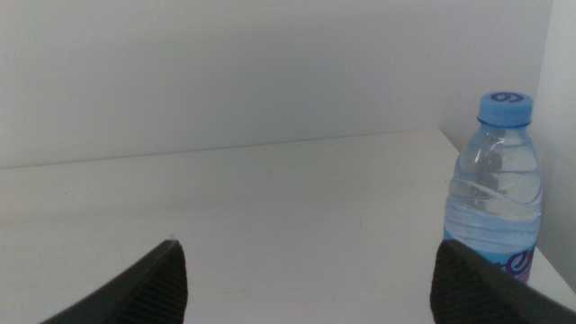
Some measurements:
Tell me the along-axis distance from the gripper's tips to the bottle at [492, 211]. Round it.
The bottle at [492, 211]: 14cm.
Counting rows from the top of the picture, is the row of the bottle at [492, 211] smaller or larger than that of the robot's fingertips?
The row number is smaller for the bottle at [492, 211].
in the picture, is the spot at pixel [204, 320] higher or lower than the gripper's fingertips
In the picture, the spot at pixel [204, 320] appears lower than the gripper's fingertips.
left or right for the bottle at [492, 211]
I'd say right.
